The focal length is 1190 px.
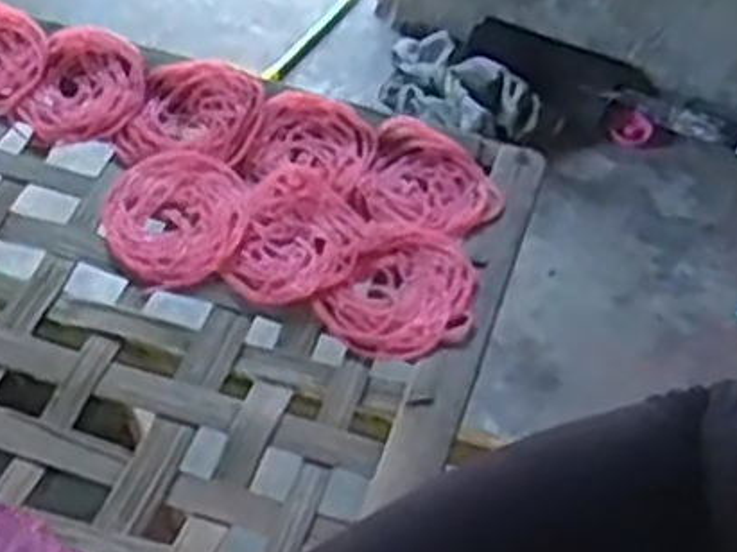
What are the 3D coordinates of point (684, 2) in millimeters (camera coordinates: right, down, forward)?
(447, -391, 1736)

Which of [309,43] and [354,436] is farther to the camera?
[309,43]

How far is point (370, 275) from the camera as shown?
563 millimetres

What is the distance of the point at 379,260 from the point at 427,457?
4.19 inches

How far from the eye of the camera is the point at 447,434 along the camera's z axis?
0.511 meters

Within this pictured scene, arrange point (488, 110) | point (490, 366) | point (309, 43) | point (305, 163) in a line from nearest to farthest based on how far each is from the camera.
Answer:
point (305, 163)
point (490, 366)
point (488, 110)
point (309, 43)

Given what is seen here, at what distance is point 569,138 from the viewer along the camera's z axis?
5.803 feet

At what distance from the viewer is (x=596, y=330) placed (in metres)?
1.618

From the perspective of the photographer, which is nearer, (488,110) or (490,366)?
(490,366)

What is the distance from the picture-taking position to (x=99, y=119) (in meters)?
0.604

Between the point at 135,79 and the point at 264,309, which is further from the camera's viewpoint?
the point at 135,79

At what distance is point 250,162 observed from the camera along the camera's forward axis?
0.598 meters

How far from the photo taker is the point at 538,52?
6.029 ft

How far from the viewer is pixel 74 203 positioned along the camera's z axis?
1.883 ft

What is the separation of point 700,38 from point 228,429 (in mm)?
1427

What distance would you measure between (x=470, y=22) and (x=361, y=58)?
0.599ft

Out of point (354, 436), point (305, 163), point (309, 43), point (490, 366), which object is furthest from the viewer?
point (309, 43)

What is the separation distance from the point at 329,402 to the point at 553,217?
120.5 cm

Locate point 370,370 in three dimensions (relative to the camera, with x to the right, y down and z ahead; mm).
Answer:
(0, 42, 535)

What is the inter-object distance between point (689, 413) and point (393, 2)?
155.9 centimetres

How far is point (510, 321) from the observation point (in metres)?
1.617

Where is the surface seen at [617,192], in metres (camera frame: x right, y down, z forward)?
(0.350, -0.119, 1.731)

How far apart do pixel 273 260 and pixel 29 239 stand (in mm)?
118
